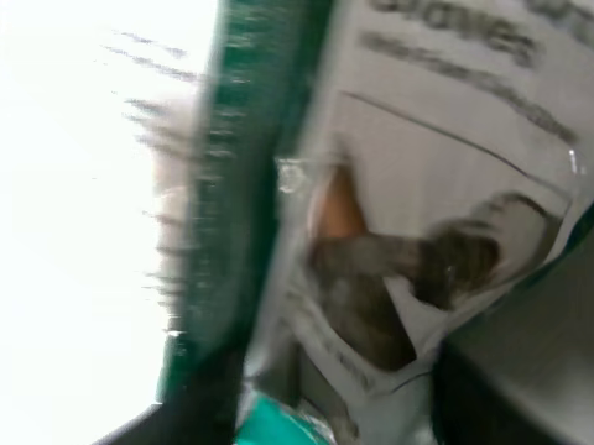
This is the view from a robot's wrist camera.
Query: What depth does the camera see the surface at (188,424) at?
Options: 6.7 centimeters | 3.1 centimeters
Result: 6.7 centimeters
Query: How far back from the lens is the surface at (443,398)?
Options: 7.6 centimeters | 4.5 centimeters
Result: 7.6 centimeters
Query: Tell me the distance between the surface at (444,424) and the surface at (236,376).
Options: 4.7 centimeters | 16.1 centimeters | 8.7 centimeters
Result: 4.7 centimeters
